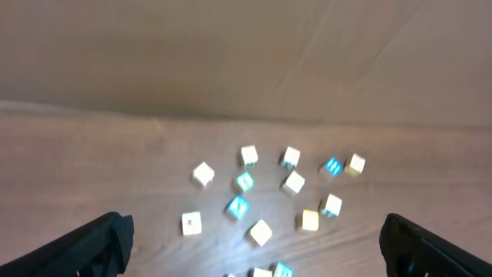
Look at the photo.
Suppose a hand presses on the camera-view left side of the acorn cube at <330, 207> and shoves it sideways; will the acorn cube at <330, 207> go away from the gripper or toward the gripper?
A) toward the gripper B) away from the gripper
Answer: B
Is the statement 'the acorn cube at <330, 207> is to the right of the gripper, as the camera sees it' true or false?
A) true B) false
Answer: A
